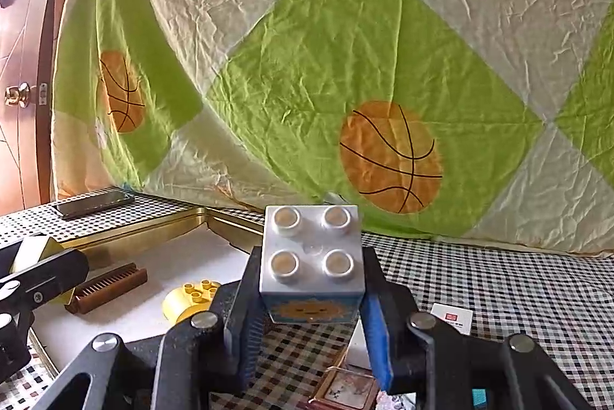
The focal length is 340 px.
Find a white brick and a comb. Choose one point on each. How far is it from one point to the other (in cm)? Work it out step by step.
White brick: pixel (311, 262), depth ≈ 9.8 cm
Comb: pixel (109, 285), depth ≈ 26.6 cm
Offset in the image plane ≈ 20.9 cm
Depth offset = 26.6 − 9.8 = 16.8 cm
Distance = √(offset in the image plane² + depth offset²) = √(20.9² + 16.8²) = 26.8 cm
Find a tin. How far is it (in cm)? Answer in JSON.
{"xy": [219, 220], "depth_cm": 43.4}
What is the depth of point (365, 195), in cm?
49.1
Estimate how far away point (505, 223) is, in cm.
44.6
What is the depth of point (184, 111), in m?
0.565
